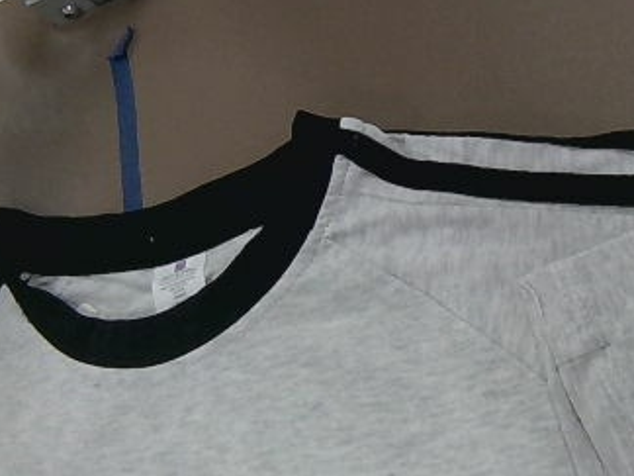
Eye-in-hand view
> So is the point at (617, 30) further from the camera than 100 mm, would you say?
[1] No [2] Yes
2
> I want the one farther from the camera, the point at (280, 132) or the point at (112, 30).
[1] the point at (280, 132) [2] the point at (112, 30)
2
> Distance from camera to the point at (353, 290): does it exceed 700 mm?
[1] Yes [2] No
2
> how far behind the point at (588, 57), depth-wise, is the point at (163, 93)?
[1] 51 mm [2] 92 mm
2
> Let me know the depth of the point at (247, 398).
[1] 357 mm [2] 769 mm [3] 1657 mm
1
